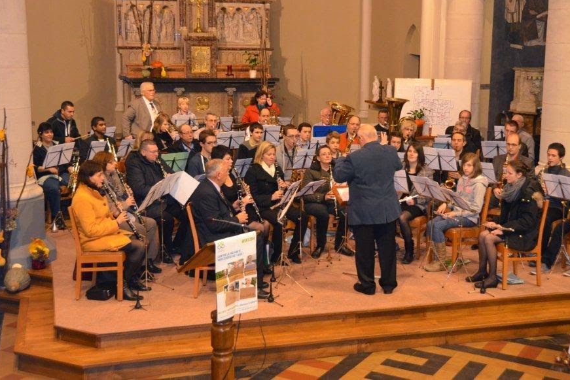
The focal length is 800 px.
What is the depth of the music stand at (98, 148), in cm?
968.8
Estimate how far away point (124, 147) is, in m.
9.984
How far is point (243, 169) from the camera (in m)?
9.117
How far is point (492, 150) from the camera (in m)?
10.703
